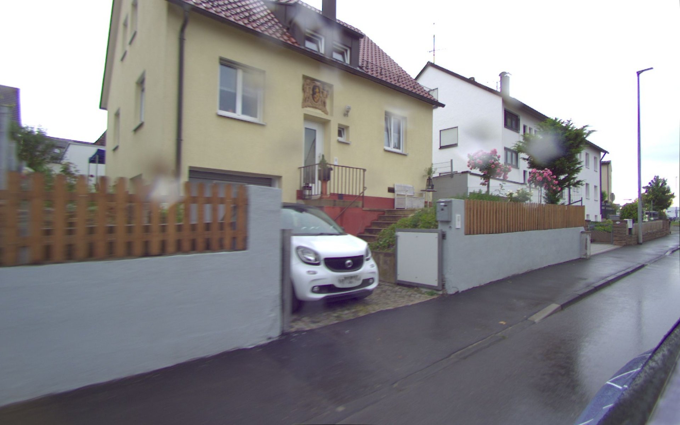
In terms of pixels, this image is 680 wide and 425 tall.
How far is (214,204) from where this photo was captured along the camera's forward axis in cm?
348

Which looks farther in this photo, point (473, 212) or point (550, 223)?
point (550, 223)

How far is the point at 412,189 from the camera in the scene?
12832 mm

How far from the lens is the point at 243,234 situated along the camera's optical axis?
3.69 metres

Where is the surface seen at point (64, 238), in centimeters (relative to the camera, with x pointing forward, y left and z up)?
(270, 208, -23)

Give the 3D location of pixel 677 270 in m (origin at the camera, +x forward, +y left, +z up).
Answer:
(9.06, -8.82, -1.53)

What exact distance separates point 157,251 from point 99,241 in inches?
17.5

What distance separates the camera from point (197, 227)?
11.0 feet

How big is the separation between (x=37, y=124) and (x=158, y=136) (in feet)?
30.3

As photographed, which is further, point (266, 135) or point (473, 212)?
point (266, 135)

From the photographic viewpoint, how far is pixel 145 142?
8751 mm

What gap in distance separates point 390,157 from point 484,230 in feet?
18.9

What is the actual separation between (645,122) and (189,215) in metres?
21.4

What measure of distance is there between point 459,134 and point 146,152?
17.8 m

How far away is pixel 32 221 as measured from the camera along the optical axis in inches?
102

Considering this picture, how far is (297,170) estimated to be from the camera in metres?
9.73

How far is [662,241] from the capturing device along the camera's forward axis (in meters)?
17.6

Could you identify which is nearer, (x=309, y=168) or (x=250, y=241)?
(x=250, y=241)

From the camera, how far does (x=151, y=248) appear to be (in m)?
3.09

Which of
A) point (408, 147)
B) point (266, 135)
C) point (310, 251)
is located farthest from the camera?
point (408, 147)

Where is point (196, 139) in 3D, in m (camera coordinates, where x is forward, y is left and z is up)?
(8.03, 3.16, 1.51)

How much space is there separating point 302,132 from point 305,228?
210 inches

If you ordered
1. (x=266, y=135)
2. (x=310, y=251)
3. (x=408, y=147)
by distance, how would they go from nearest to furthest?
1. (x=310, y=251)
2. (x=266, y=135)
3. (x=408, y=147)
